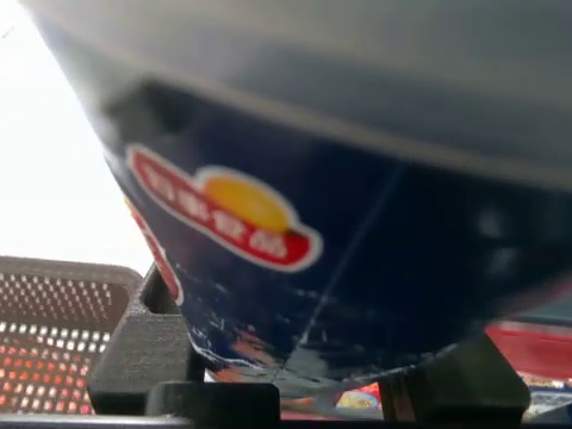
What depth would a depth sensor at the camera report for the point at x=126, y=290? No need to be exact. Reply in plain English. The point at x=126, y=290 appears at a camera distance of 323 millimeters.
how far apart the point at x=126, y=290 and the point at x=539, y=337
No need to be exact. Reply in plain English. The vector from the point at x=126, y=290 to the point at x=539, y=337 has a length of 307 millimeters.
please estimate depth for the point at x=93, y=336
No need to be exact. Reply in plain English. Looking through the camera, the point at x=93, y=336 is about 360 millimeters away.
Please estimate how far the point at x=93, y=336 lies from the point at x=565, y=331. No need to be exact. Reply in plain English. A string stretched from the point at x=93, y=336 to the point at x=565, y=331 would measure 381 millimeters.
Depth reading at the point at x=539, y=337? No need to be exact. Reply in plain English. The point at x=539, y=337 sits 266 millimeters from the camera.
